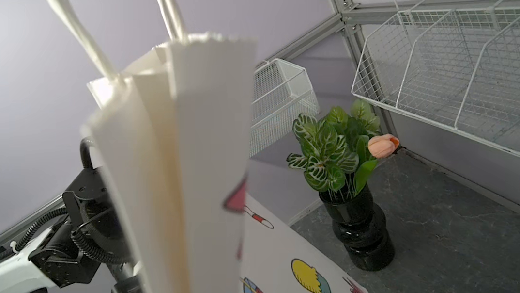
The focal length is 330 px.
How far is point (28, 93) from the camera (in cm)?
71.7
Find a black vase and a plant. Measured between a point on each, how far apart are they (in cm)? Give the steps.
Black vase: at (357, 216), depth: about 61.3 cm
Plant: at (338, 163), depth: about 56.3 cm
Offset in the image plane: about 11.2 cm
Depth offset = 61.3 - 56.3 = 5.0 cm
Straight-line distance = sqrt(offset in the image plane^2 + depth offset^2) = sqrt(11.2^2 + 5.0^2) = 12.3 cm
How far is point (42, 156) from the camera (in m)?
0.76
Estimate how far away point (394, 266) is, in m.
0.65
